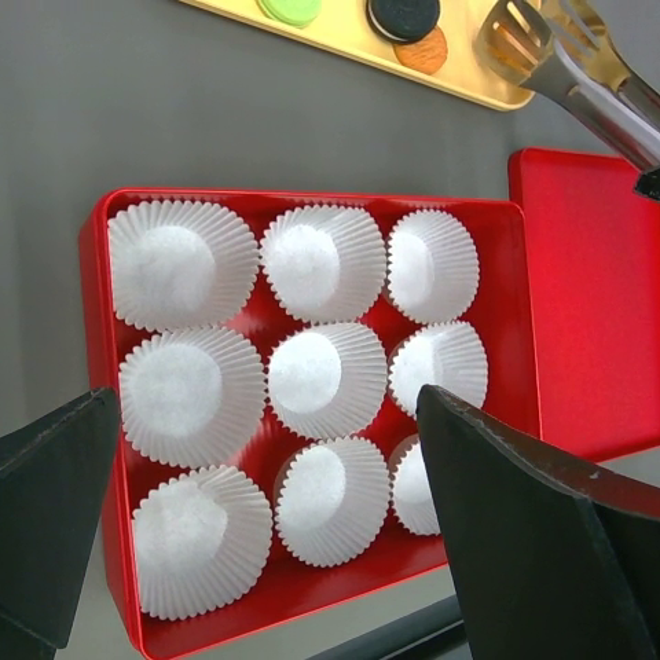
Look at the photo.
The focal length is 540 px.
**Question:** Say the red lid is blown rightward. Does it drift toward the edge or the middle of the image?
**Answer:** the edge

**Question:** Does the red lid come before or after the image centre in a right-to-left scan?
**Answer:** before

